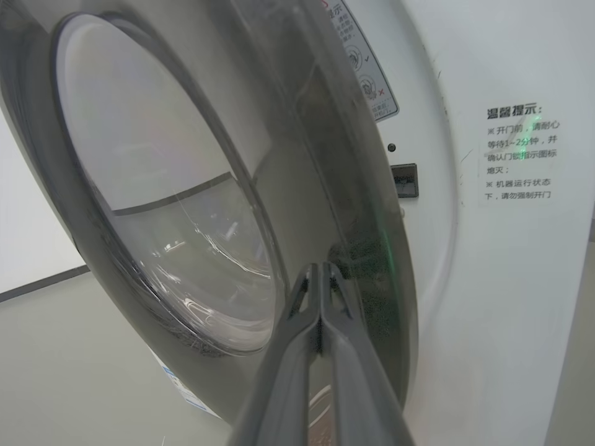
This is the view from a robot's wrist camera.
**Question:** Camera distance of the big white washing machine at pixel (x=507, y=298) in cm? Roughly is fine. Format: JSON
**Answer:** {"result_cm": 18}

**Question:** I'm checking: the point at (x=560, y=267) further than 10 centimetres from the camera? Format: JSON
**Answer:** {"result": true}

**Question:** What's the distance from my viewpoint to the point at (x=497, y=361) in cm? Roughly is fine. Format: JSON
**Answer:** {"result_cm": 20}

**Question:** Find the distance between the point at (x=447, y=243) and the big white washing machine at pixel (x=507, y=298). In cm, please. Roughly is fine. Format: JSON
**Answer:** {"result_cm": 5}

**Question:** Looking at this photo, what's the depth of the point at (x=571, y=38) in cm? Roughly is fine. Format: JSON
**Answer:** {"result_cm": 11}

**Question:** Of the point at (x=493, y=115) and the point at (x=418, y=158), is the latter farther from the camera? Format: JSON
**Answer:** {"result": true}

